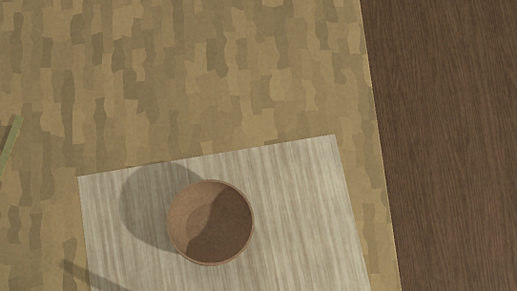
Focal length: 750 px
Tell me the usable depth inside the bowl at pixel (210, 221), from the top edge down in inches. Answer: about 1.6 inches
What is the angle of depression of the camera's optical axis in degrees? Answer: about 71°
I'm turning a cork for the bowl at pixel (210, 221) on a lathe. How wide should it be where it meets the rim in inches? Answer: about 4.6 inches
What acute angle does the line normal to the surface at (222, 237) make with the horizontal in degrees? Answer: about 90°
